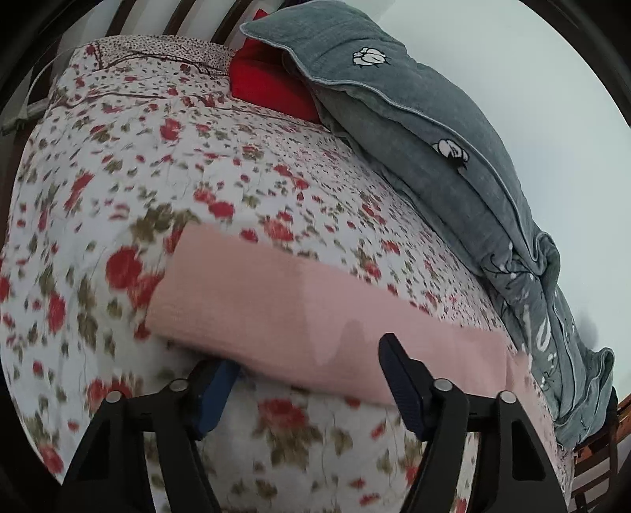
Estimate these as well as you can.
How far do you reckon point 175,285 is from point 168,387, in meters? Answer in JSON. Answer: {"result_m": 0.043}
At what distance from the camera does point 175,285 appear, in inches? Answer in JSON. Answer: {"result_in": 3.6}
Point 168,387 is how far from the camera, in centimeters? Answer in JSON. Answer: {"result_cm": 6.4}
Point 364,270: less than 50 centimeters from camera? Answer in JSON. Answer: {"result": true}
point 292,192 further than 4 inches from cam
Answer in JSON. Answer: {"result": true}
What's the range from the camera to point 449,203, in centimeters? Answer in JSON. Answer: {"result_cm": 41.0}
